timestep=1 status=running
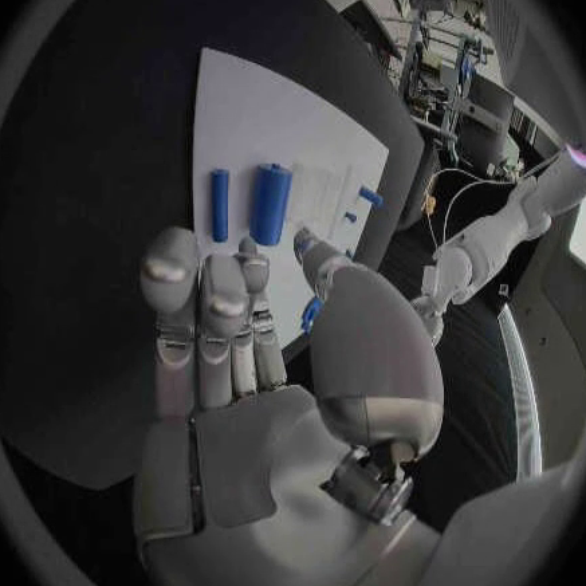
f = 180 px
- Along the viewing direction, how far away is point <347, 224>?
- 32.6 cm.
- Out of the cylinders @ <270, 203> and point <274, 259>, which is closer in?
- The cylinders @ <270, 203>.
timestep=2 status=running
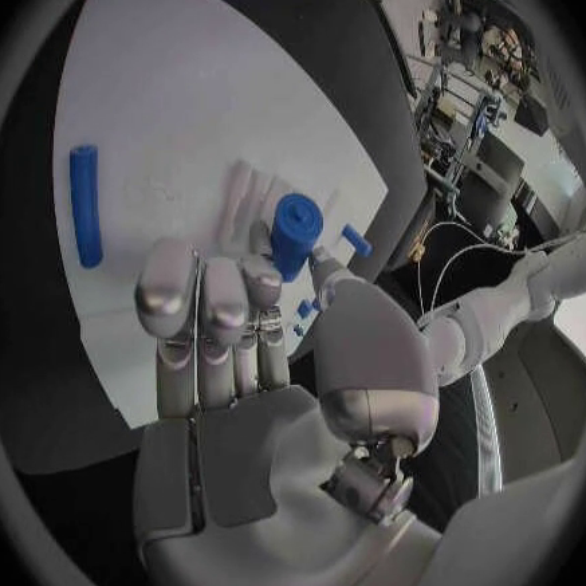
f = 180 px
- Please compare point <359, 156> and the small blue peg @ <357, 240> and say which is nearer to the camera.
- Point <359, 156>.
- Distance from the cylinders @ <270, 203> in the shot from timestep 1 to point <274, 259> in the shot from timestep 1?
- 8.7 cm.
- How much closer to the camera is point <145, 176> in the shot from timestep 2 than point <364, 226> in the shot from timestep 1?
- 33.7 cm.
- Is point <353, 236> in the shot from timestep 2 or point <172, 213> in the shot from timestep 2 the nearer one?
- Point <172, 213> in the shot from timestep 2.
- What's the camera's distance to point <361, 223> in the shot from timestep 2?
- 27.5 cm.
